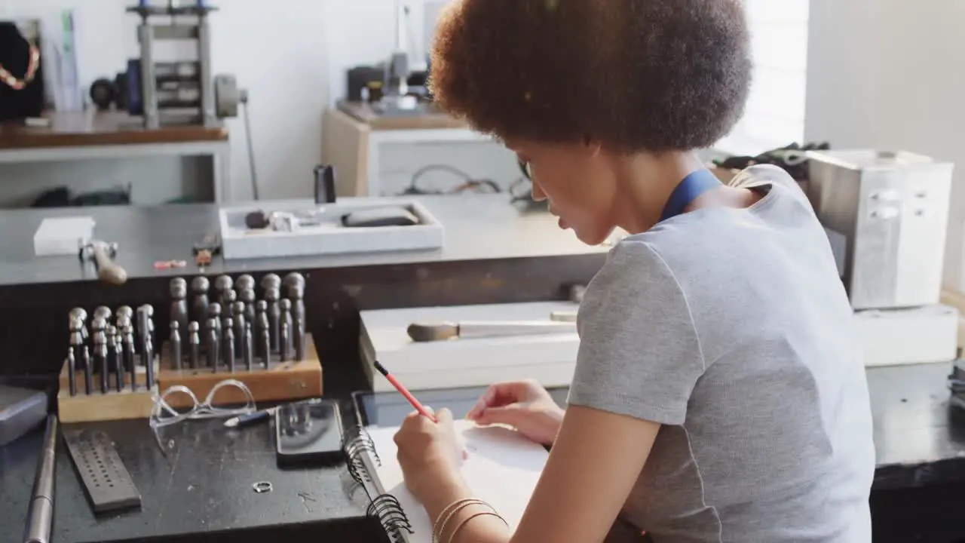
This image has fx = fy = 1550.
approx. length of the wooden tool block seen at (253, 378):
0.7 feet.
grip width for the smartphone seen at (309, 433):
0.3 feet.
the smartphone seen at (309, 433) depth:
6.3 feet.
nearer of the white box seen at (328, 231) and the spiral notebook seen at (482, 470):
The spiral notebook.
